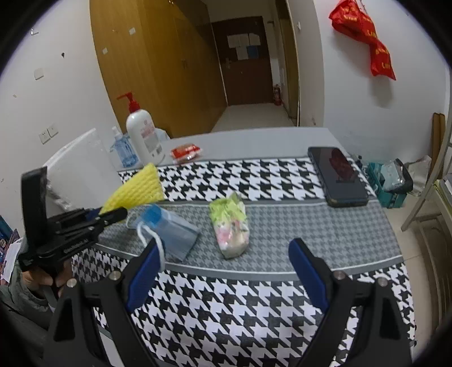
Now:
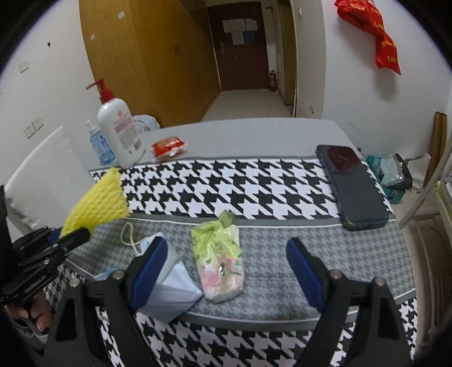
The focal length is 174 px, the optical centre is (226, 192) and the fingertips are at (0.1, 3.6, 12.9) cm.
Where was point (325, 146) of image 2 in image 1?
[315, 147]
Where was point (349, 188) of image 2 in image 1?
[334, 178]
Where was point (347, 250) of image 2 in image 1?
[332, 221]
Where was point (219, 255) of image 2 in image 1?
[231, 220]
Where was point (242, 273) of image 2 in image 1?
[248, 232]
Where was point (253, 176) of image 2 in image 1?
[256, 171]
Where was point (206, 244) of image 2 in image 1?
[220, 212]
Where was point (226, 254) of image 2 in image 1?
[235, 218]
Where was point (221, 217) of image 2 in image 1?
[232, 196]
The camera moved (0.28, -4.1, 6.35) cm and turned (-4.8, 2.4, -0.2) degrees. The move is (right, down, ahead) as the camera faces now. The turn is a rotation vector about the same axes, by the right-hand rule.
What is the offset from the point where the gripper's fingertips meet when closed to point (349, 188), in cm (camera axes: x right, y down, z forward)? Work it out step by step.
Same point in image 1: (334, 178)
Lens distortion: too large to triangulate
Estimated depth ≈ 19.2 cm
Right of the camera ≈ 16.6 cm
Down from the camera ≈ -0.5 cm
From the fingertips = (right, down, depth) - fingertips = (16.6, -0.5, 19.2) - (0.1, 3.6, 12.9) = (16.5, -4.1, 6.3) cm
If I closed now, would that point be between the fingertips? no
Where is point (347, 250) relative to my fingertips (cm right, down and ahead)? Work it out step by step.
Same point in image 1: (332, 221)
Lens distortion: too large to triangulate
Estimated depth ≈ 14.9 cm
Right of the camera ≈ 13.4 cm
Down from the camera ≈ 6.5 cm
From the fingertips = (right, down, depth) - fingertips = (13.4, 6.5, 14.9) - (0.1, 3.6, 12.9) = (13.3, 2.9, 2.0) cm
If I closed now, would that point be between the fingertips? no
